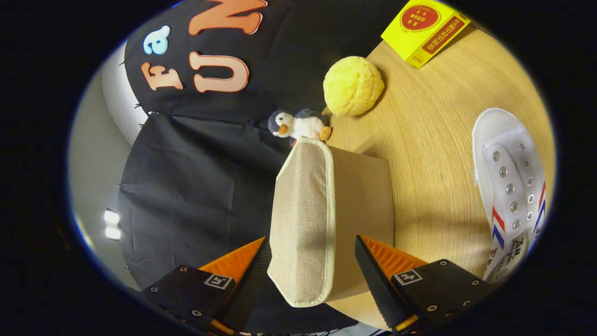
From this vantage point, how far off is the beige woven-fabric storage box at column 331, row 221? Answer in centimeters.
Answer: It's 18 centimetres away.
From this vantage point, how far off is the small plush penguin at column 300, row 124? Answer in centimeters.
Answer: It's 55 centimetres away.
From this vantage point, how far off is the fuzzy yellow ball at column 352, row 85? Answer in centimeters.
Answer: It's 29 centimetres away.
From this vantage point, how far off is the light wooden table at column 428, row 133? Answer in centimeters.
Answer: It's 20 centimetres away.
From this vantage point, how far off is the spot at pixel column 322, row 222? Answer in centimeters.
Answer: It's 18 centimetres away.
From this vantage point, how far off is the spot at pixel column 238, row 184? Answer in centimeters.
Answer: It's 95 centimetres away.
